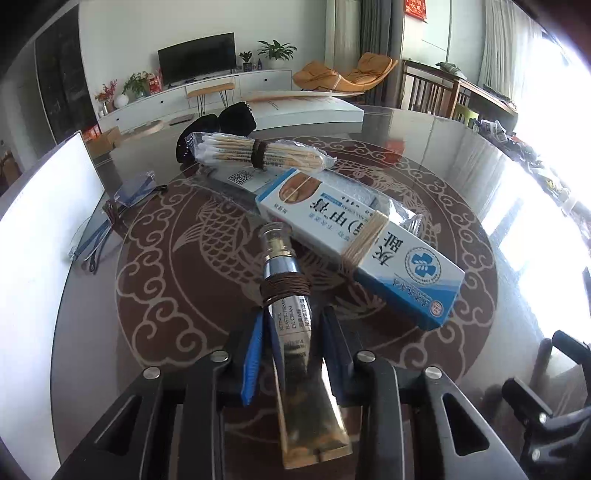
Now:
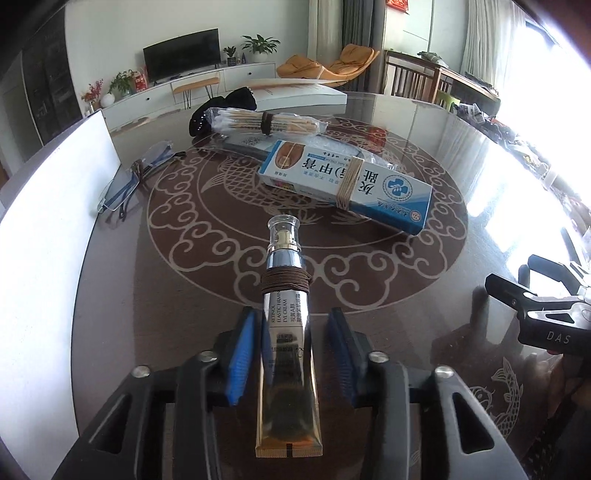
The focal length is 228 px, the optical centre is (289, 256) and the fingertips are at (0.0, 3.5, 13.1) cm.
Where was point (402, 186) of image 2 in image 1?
[429, 264]
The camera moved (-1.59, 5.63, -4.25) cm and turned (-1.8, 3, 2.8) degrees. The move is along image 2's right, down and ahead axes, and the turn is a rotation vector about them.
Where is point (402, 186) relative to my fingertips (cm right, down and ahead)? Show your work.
Same point in image 1: (429, 264)
Lens distortion: too large to triangulate
Depth by eye ~ 15.5 cm
Right of the camera ~ 8.7 cm
Down from the camera ~ -5.4 cm
From the fingertips = (right, down, depth) - fingertips = (8.7, -5.4, 15.5) - (0.0, 3.5, 13.1) = (8.7, -8.9, 2.4) cm
Between the fingers? no
